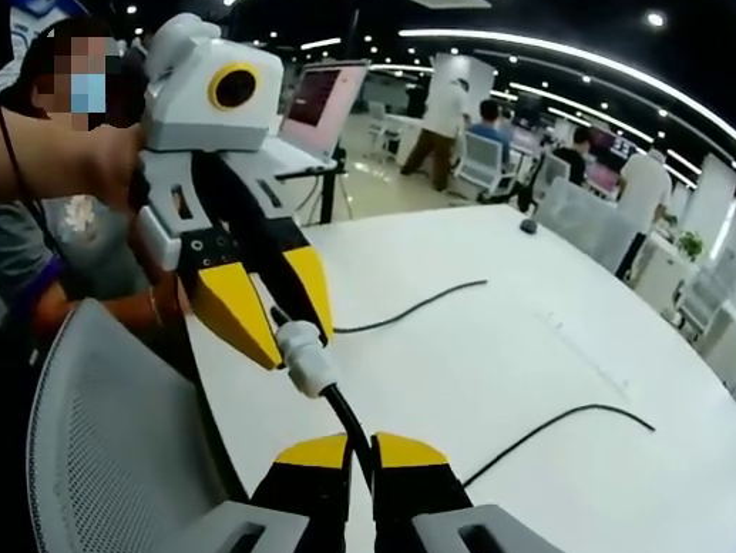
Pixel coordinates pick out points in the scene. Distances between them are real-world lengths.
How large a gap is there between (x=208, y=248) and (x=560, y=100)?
617.1 centimetres

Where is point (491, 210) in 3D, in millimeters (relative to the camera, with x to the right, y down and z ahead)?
(465, -250, 1044)

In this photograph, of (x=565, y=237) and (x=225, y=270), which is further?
(x=565, y=237)

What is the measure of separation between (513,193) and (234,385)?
3119 mm

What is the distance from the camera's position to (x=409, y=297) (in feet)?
1.72

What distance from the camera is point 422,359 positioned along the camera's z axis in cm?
41.0

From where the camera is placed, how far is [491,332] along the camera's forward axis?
0.48 m

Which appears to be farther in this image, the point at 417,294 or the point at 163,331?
the point at 417,294

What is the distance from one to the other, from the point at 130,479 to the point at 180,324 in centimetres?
28.0

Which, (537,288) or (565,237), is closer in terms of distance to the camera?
(537,288)

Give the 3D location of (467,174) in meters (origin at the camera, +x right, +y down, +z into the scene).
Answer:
(1.007, -1.025, 2.795)

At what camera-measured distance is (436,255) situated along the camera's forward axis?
0.67 m

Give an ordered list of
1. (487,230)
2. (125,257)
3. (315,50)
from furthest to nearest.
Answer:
(315,50)
(487,230)
(125,257)

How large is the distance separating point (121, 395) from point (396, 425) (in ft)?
0.98

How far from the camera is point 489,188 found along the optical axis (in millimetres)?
2669

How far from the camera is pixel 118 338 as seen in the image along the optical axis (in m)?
0.23

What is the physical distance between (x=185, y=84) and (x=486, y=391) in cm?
44.8

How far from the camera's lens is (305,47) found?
4.43 metres

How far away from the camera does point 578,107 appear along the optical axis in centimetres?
381.6

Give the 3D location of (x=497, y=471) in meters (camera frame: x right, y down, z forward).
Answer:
(0.157, 0.226, 0.277)

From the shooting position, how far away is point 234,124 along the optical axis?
0.14 meters

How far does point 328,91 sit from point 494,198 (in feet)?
8.97

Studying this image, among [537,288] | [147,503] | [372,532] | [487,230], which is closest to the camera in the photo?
[147,503]
